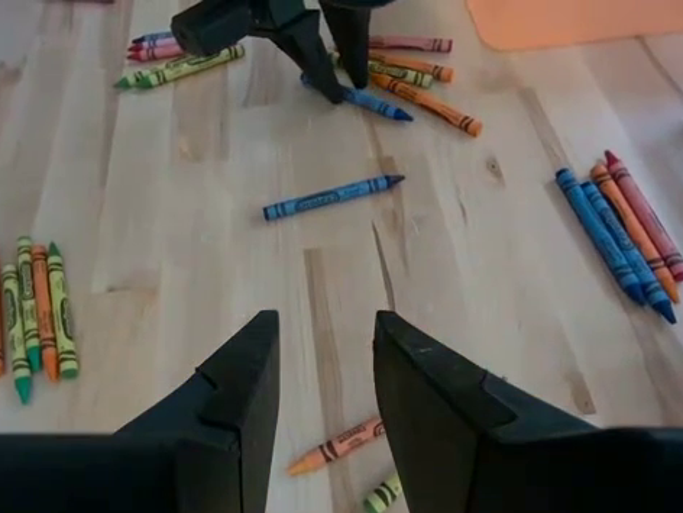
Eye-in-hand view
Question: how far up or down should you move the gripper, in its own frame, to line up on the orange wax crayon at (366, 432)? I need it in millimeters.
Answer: down 101 millimeters

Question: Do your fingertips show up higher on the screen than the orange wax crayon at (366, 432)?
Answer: yep

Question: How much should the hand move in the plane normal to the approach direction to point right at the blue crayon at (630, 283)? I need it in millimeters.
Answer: right 168 millimeters, down 44 millimeters

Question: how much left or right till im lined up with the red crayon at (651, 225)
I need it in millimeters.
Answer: right 191 millimeters

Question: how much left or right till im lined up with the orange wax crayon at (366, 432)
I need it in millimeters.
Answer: right 25 millimeters

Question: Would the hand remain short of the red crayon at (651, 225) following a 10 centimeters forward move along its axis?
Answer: yep

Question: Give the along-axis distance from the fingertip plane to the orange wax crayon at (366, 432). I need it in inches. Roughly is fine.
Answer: 3 inches

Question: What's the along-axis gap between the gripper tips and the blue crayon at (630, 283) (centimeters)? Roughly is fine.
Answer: 13 centimeters

